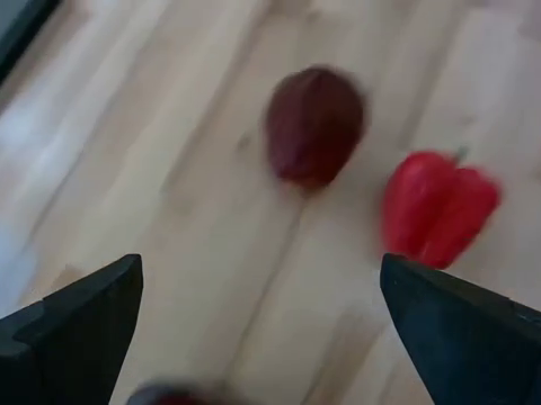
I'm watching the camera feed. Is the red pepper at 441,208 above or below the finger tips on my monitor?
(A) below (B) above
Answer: B
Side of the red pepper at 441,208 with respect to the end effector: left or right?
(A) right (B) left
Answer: A
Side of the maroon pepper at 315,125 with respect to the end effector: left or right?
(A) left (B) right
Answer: B
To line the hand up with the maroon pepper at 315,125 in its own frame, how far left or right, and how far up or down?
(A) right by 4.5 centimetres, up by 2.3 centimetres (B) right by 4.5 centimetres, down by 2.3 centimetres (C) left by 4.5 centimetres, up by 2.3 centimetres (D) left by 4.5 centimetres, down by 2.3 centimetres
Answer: A
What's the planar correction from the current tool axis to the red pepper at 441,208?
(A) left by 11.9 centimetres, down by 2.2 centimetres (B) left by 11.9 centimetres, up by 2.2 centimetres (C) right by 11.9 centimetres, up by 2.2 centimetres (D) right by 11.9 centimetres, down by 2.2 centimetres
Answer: D
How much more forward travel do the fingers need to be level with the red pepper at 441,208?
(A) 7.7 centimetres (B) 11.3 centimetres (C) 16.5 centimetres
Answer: B
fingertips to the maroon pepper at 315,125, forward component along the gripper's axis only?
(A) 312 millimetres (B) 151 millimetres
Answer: B
